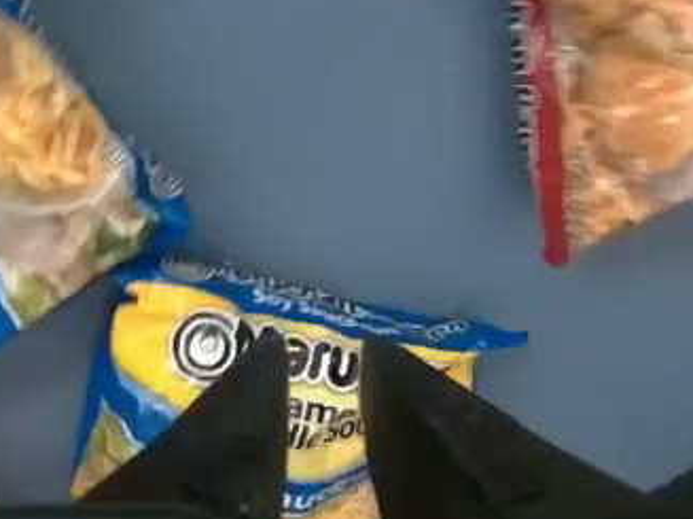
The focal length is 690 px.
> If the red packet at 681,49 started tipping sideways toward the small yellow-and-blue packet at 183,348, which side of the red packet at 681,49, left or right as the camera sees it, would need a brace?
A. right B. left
B.
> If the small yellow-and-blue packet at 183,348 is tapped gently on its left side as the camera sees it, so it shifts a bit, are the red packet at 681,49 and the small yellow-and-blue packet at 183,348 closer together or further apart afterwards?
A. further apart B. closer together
B.
